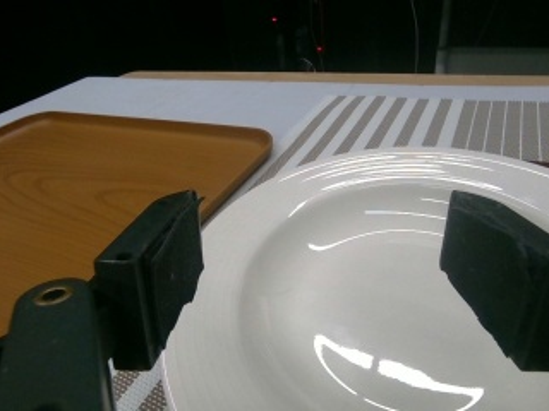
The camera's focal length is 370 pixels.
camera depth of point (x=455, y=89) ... 15 inches
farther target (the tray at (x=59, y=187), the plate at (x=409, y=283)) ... the tray
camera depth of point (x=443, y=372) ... 6 inches
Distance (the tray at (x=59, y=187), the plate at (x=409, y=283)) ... 12 inches
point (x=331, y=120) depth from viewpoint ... 14 inches
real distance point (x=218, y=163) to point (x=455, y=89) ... 10 inches
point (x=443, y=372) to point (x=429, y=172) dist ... 5 inches
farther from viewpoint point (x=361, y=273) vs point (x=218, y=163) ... point (x=218, y=163)
